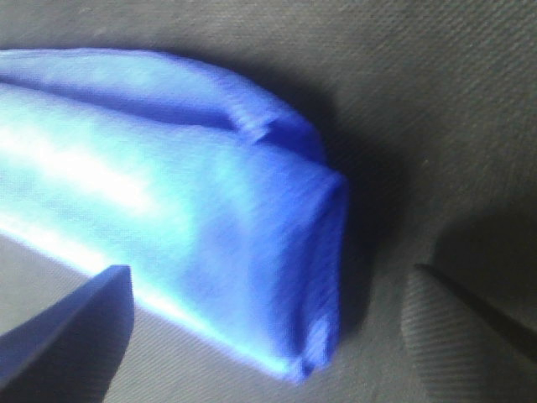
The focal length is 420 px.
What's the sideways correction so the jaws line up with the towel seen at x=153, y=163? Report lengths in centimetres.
3.6 centimetres to the left
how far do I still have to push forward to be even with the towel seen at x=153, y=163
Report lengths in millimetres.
26 millimetres
